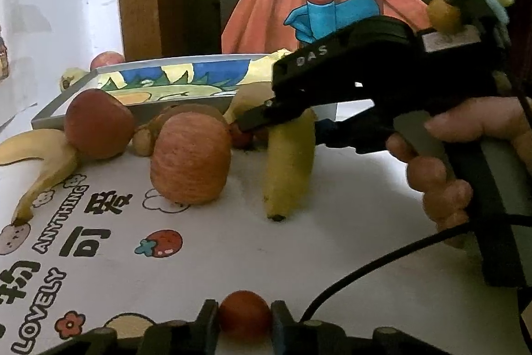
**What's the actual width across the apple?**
5.4 cm

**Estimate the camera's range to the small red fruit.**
13.9 cm

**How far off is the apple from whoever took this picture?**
22.0 cm

